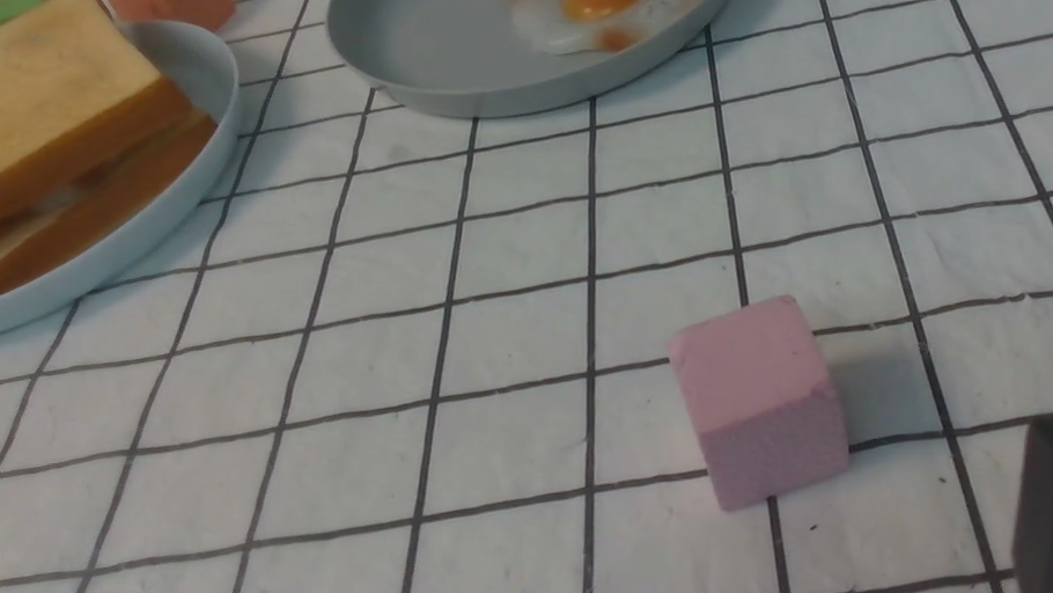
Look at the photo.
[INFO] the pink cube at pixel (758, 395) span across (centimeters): 3
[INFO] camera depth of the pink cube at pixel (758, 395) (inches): 10
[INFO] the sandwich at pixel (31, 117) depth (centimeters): 39
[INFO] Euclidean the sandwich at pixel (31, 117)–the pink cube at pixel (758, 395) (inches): 12
